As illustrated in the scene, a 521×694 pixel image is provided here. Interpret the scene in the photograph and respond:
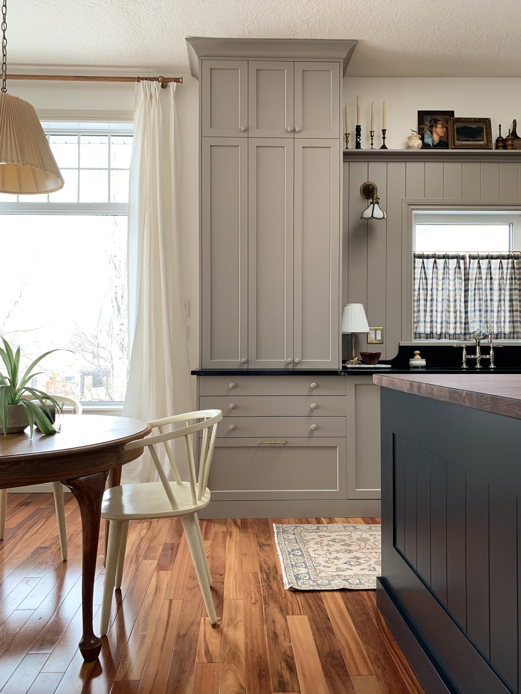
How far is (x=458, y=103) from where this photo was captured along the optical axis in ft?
12.1

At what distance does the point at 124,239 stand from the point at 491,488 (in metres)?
3.35

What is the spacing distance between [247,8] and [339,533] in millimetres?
3094

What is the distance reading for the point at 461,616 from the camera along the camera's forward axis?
1.28 m

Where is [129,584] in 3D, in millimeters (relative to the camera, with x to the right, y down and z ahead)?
(-589, 1073, 2213)

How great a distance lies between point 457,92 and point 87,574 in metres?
3.96

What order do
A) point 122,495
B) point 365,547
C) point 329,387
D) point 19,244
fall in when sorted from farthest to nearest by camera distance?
point 19,244
point 329,387
point 365,547
point 122,495

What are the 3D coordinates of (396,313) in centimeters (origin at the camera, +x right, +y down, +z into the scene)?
(101, -25, 364)

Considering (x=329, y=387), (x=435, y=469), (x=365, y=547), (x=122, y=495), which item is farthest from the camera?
(x=329, y=387)

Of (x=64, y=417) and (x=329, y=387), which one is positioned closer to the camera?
(x=64, y=417)

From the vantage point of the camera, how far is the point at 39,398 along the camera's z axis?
185 cm

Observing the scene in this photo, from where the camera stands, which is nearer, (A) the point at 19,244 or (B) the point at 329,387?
(B) the point at 329,387

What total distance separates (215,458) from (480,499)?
83.7 inches

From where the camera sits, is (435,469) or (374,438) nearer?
(435,469)

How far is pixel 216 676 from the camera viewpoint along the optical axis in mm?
1575

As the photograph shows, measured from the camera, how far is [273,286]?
3.21 meters

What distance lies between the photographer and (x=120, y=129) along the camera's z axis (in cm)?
375

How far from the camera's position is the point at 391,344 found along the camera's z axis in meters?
3.65

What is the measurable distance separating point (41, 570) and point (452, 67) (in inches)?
161

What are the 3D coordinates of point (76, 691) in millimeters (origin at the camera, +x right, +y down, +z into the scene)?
(-561, 1051, 1496)

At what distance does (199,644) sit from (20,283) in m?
3.06

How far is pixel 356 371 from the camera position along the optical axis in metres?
3.11

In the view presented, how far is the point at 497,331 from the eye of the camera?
146 inches
